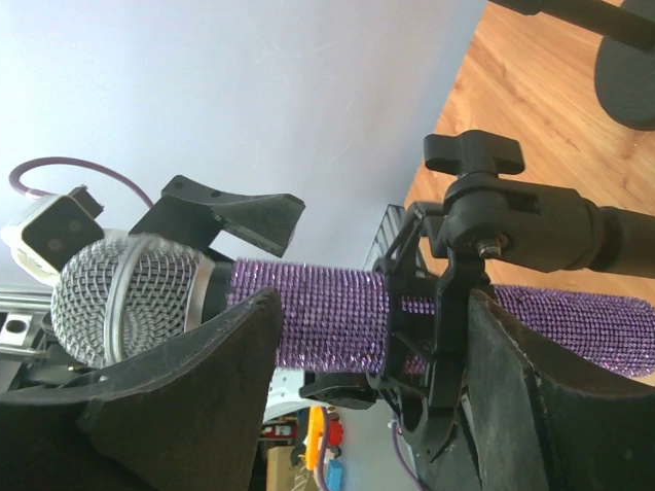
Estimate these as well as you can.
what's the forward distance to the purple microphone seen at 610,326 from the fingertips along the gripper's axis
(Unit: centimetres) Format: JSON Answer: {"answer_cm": 0.9}
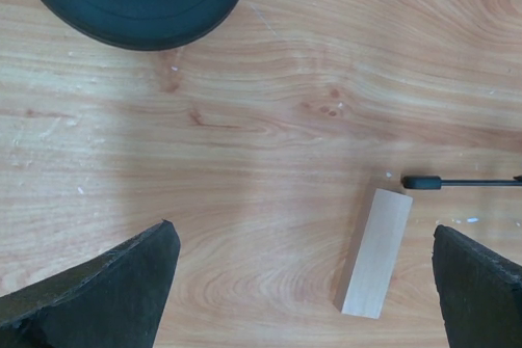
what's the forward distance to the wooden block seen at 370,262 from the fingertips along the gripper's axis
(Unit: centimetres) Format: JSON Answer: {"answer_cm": 4.8}
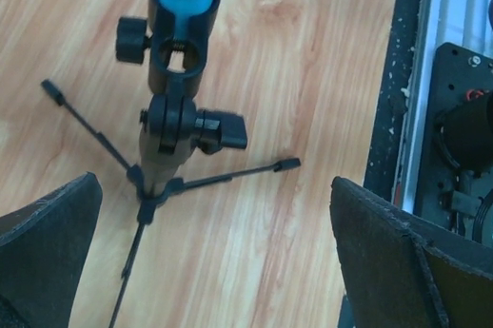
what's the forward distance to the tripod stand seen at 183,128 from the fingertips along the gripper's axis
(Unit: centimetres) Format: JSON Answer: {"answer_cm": 1.0}
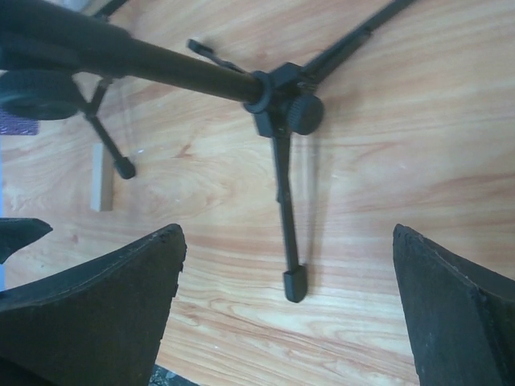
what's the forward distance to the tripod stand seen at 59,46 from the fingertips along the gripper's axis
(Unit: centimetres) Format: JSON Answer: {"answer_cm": 2.1}
